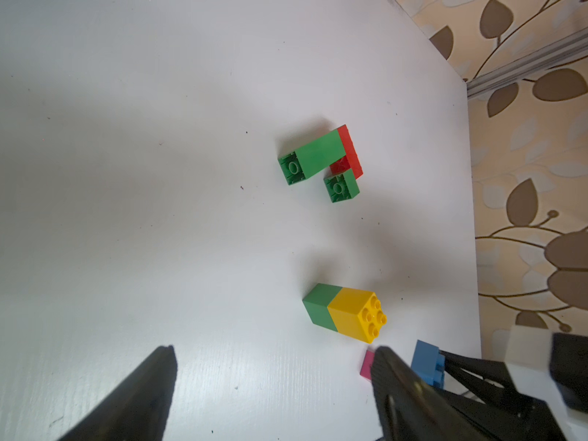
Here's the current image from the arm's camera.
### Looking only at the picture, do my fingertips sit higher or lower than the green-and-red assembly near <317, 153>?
lower

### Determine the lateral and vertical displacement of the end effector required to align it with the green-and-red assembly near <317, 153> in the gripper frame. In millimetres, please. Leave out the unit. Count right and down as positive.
(47, -28)

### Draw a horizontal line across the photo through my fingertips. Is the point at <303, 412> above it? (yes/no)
no

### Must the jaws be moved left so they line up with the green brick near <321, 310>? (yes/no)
no

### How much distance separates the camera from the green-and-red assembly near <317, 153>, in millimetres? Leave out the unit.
268

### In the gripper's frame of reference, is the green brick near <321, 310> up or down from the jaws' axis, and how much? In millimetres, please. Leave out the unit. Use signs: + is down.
107

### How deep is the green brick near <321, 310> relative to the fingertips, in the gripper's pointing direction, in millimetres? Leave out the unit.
128

